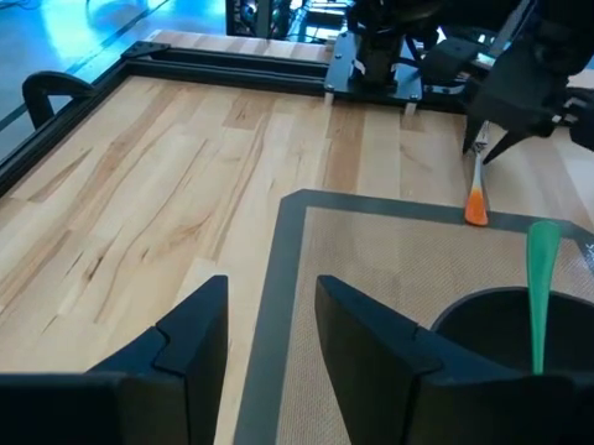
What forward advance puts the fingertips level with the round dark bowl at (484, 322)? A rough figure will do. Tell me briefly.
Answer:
I'd say 0.11 m.
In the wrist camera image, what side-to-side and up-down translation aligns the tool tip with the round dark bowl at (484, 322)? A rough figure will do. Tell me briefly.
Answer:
Correction is 0.14 m right and 0.08 m down.
